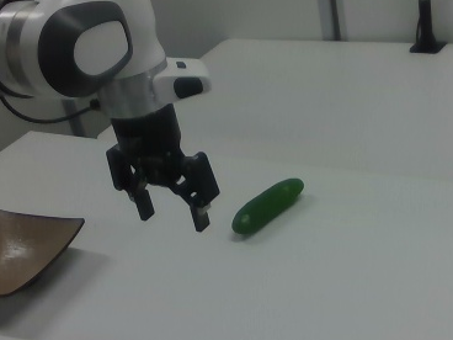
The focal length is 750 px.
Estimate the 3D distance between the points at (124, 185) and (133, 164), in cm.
5.0
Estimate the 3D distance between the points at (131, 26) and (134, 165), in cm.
19.5
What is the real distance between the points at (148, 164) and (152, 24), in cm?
17.5
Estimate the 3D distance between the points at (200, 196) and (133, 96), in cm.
14.3
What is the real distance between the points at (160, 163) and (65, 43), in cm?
21.9
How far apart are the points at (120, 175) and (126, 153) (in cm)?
8.0
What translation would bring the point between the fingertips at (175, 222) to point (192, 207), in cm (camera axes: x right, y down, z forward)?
2.8, -1.9, -5.4
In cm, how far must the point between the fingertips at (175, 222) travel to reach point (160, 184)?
6.6
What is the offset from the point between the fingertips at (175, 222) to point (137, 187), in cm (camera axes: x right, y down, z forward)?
-4.4, -4.4, -2.4
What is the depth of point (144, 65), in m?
0.809
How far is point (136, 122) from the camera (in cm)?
84.6
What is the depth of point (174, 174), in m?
0.887
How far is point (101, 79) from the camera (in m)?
0.746
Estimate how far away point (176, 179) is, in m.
0.896
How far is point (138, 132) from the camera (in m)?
0.845
